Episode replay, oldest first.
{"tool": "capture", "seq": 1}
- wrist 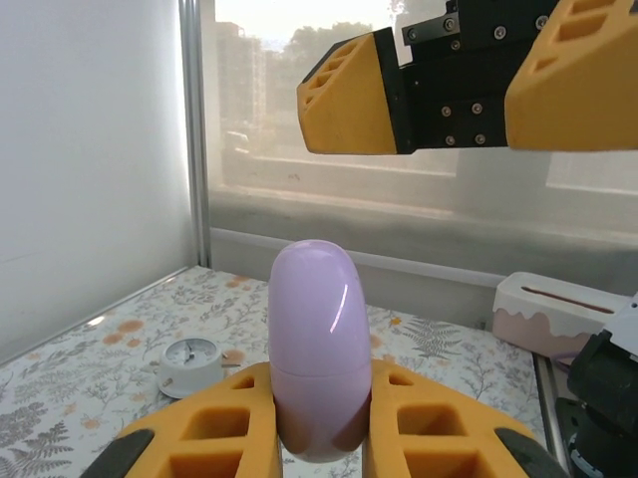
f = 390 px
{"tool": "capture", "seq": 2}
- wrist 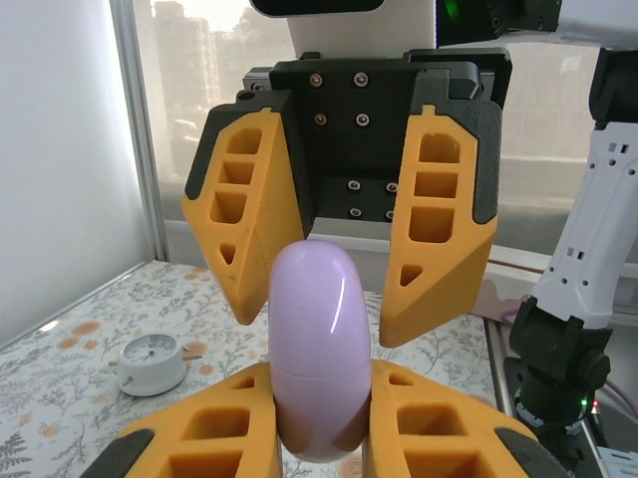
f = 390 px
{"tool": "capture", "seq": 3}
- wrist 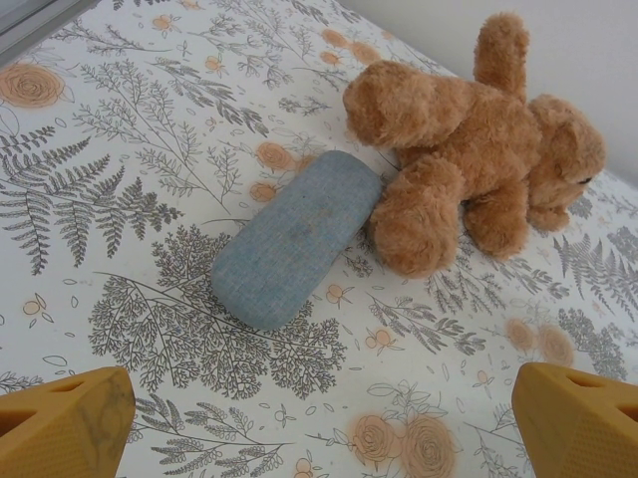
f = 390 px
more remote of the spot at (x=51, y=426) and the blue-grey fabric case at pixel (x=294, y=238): the blue-grey fabric case at pixel (x=294, y=238)
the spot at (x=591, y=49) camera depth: 502mm
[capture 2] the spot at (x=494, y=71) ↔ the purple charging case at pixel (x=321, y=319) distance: 114mm
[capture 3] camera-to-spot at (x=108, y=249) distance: 239mm
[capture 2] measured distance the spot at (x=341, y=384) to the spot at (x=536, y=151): 782mm
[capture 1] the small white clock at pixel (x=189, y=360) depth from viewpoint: 527mm
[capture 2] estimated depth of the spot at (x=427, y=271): 95mm
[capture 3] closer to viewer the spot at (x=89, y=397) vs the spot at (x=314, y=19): the spot at (x=89, y=397)
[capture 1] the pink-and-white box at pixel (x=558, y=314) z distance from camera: 586mm
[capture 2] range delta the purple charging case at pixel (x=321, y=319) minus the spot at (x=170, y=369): -438mm
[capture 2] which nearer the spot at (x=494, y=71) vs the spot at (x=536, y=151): the spot at (x=494, y=71)
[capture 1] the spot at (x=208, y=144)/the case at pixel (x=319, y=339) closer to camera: the case at pixel (x=319, y=339)
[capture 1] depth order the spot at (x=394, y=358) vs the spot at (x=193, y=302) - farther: the spot at (x=193, y=302)
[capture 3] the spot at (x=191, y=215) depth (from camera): 272mm
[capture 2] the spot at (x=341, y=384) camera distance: 70mm
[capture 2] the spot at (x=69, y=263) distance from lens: 761mm
